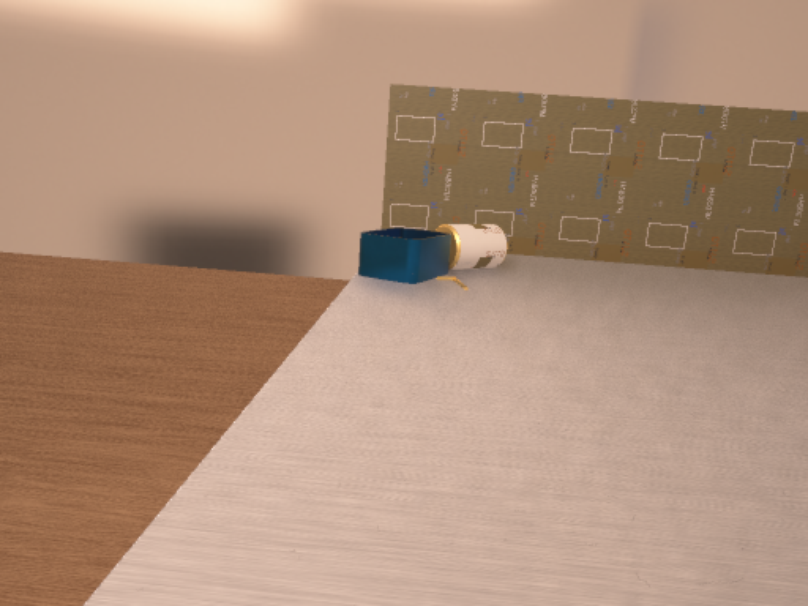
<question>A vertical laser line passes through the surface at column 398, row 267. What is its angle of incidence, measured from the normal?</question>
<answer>Approx. 90°</answer>
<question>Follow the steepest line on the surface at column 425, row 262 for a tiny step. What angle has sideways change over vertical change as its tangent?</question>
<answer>Approx. 0°</answer>
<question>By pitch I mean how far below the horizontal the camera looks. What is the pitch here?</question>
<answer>Approx. 13°</answer>
